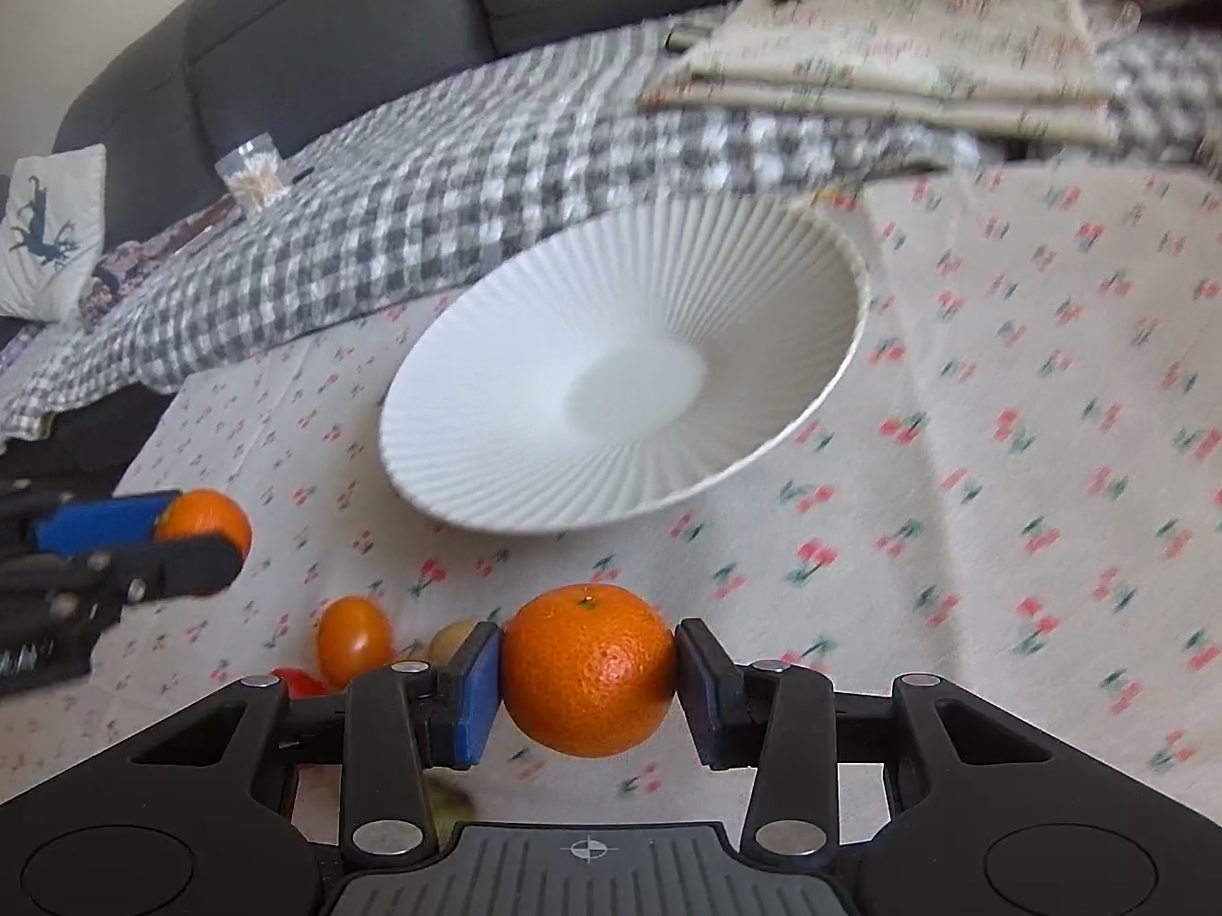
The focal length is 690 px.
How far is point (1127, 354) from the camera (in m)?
0.208
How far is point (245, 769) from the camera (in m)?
0.064
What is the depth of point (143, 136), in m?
0.995
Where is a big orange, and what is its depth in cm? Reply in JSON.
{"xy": [587, 676], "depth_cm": 11.5}
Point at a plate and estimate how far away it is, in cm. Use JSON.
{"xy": [659, 343], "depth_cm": 32.2}
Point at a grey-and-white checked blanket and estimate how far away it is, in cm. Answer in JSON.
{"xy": [479, 164], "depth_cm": 45.7}
